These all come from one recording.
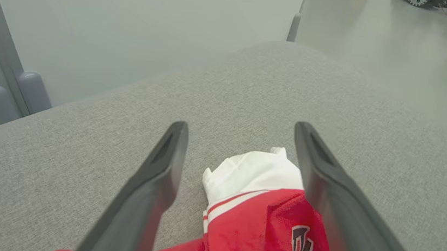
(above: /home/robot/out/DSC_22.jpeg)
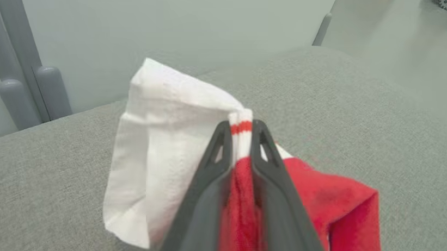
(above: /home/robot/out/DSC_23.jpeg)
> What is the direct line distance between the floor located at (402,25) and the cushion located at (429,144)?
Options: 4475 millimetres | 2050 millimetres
2050 millimetres
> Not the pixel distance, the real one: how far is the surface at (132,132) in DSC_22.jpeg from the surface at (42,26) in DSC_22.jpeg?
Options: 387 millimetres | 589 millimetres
387 millimetres
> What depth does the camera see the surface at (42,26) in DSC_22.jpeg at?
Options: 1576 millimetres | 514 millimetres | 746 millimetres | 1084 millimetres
514 millimetres
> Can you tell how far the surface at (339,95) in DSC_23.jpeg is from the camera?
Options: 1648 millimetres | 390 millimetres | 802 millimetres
390 millimetres
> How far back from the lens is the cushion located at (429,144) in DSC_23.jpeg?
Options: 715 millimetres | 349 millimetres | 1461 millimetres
349 millimetres
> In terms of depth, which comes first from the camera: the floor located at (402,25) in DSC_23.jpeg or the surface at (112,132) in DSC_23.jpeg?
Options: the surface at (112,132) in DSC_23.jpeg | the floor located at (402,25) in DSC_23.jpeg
the surface at (112,132) in DSC_23.jpeg
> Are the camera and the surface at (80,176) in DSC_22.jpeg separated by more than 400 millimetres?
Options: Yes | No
No
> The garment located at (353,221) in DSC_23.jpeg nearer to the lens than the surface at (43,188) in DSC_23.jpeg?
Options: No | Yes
Yes
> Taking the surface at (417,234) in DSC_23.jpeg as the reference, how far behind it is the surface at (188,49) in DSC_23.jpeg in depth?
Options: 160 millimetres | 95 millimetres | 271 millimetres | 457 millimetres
457 millimetres
